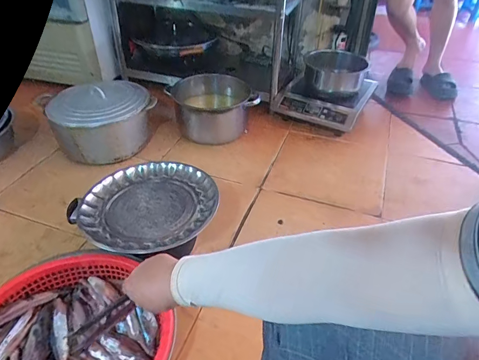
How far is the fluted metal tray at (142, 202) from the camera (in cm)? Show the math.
Endpoints: (69, 222), (217, 185)
Real size: about 37.7 cm
Size in the image = sqrt((217 - 69)^2 + (222 - 185)^2) = 153 px
Focal length: about 370 px
Distance = focal length * real size / size in the image = 370 * 37.7 / 153 = 91.2 cm
